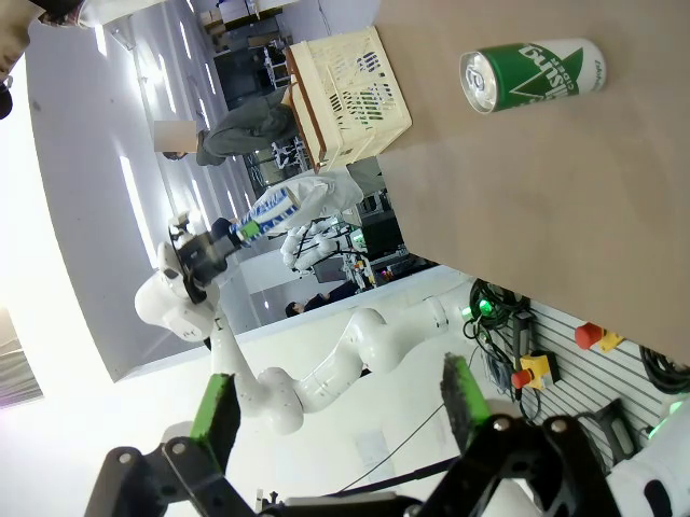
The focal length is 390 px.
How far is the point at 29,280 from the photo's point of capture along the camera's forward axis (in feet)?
5.821

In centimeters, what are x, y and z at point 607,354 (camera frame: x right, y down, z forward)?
(46.7, 15.6, 56.3)

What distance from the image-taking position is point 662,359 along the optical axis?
394 mm

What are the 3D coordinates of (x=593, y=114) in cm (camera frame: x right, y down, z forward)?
(24.0, -14.8, 29.8)

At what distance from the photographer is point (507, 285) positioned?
613 millimetres

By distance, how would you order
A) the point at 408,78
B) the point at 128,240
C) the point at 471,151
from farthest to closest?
the point at 128,240, the point at 408,78, the point at 471,151

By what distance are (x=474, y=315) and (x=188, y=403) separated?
1711 mm

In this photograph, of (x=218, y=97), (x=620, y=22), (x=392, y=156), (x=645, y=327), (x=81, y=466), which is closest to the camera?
(x=620, y=22)

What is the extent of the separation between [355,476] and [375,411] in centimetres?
47.7

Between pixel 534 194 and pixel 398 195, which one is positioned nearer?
pixel 534 194

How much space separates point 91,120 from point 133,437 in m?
2.448

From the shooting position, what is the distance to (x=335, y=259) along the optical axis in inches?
150.89

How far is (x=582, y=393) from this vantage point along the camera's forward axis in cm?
66.5

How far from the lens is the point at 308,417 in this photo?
81.85 inches

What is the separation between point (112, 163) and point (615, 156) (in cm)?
344.8

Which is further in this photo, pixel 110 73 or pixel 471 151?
pixel 110 73

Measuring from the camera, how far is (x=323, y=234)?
3612mm

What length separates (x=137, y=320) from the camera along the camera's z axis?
2.500 m

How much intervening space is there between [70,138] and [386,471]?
3.077 metres

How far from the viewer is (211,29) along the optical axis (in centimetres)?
602.4

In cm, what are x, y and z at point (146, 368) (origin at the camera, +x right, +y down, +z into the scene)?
(-120.3, 61.4, 206.4)

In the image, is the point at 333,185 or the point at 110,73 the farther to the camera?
the point at 110,73

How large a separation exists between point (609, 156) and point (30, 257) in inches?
101.94
